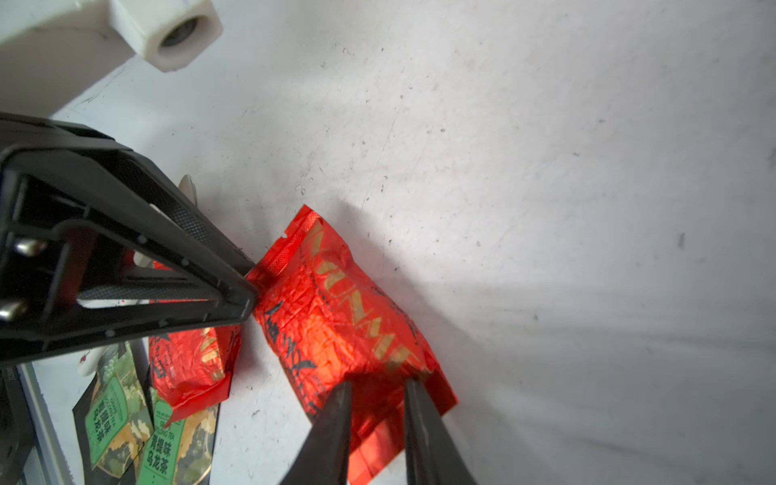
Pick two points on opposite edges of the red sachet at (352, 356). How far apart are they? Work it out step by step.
Physical size ≈ 8.7 cm
Opposite edges: (278, 239), (403, 435)
Size in the image = √((403 − 278)² + (435 − 239)²) = 232 px
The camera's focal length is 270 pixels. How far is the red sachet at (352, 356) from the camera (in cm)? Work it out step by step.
Depth = focal length × physical size / size in the image = 270 × 8.7 / 232 = 10.1 cm
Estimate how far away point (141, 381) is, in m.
0.189
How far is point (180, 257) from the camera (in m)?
0.098
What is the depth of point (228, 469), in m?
0.143
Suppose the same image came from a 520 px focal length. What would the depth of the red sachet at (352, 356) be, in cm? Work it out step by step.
Depth = focal length × physical size / size in the image = 520 × 8.7 / 232 = 19.5 cm
